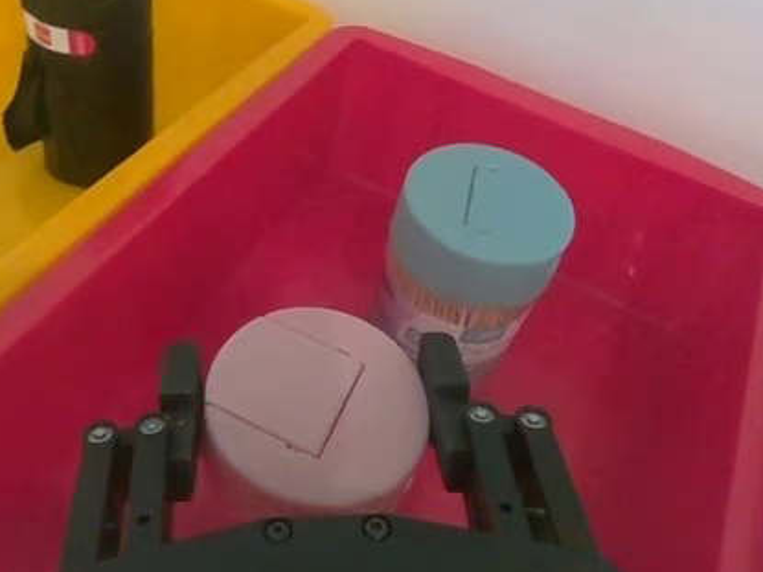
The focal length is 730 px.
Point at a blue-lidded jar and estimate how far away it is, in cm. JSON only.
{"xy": [478, 230], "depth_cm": 19.4}
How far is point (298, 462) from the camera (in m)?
0.150
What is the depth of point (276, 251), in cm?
28.7
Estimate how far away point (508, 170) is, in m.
0.210
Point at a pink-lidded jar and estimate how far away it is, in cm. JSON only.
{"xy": [309, 411], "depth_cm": 15.6}
